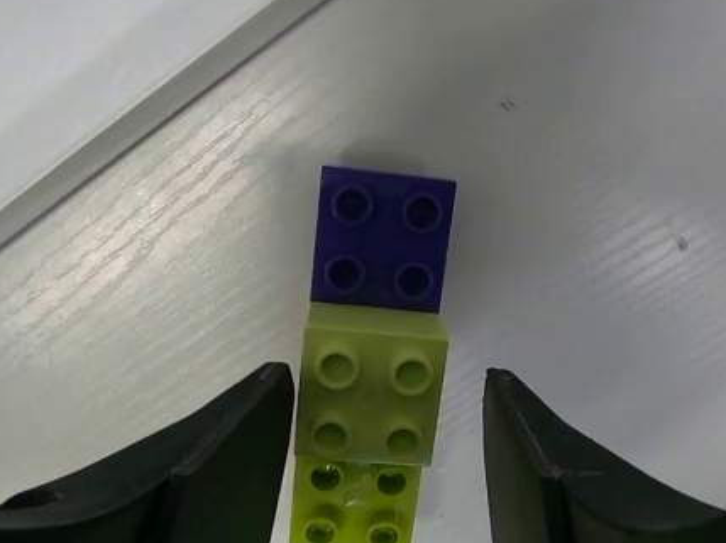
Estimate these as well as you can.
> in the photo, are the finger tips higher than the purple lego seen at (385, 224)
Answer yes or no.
No
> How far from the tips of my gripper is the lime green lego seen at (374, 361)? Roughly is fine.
Around 1 centimetre
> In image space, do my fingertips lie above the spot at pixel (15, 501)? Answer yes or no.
Yes
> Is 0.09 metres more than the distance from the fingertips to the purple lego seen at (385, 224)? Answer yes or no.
Yes
